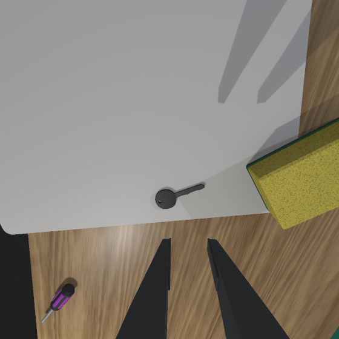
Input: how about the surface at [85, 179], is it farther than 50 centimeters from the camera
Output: No
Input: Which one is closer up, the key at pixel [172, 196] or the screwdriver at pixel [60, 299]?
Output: The key
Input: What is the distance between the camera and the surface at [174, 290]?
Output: About 27.5 centimeters
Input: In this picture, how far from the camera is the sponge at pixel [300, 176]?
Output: About 16.8 centimeters
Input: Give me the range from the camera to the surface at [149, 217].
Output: About 23.2 centimeters
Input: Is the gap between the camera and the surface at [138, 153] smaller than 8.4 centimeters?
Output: No
